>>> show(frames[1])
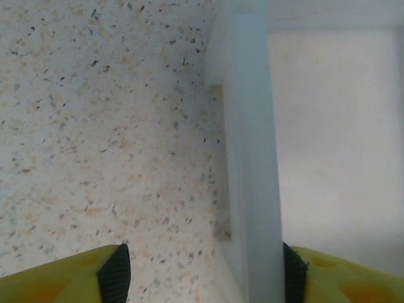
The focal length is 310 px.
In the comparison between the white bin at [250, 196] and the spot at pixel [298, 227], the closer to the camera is the white bin at [250, 196].
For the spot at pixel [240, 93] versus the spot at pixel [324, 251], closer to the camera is the spot at pixel [240, 93].
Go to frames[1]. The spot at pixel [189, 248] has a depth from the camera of 15.7 centimetres.
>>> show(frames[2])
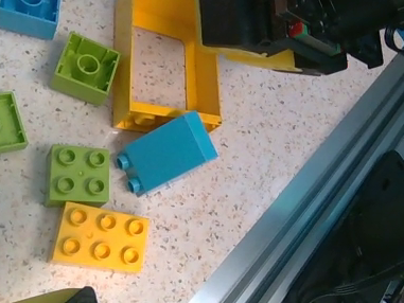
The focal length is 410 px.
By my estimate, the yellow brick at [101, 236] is 23.2 centimetres from the camera.
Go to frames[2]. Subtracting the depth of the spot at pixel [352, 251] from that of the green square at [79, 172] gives -8.6 centimetres.
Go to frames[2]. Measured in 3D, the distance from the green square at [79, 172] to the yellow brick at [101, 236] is 3.7 centimetres.
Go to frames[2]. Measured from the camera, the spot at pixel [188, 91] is 31.0 centimetres away.
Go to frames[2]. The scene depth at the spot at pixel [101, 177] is 24.3 centimetres.
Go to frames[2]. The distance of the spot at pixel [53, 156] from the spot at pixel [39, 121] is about 3.4 centimetres.
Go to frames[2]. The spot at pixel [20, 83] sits 25.9 centimetres from the camera.
